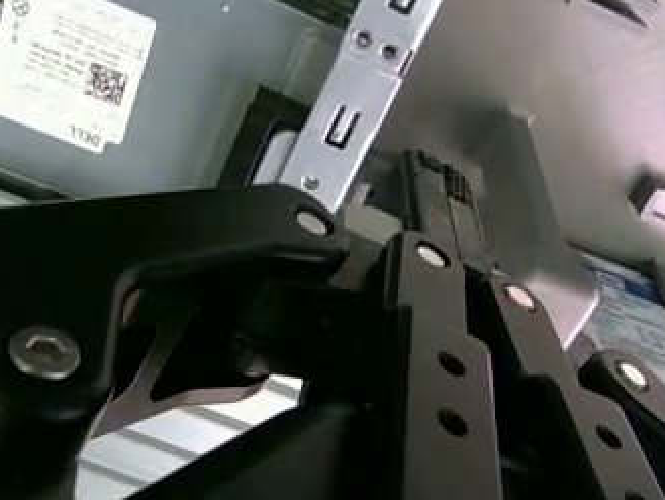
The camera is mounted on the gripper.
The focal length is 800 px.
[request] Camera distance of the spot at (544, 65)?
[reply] About 14.0 inches.
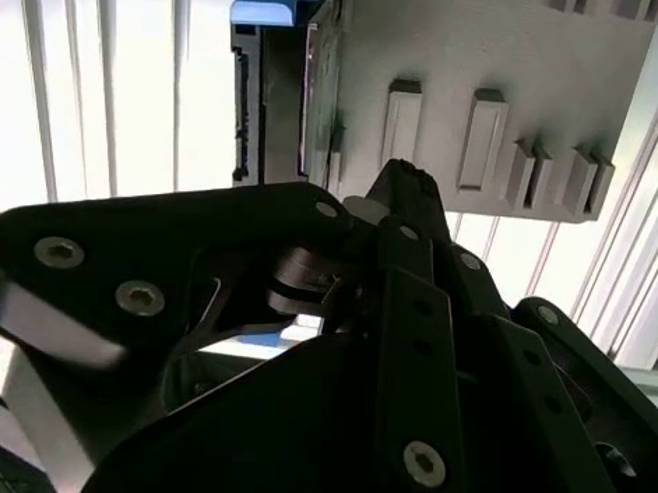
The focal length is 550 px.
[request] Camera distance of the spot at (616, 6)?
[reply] About 10.7 inches.
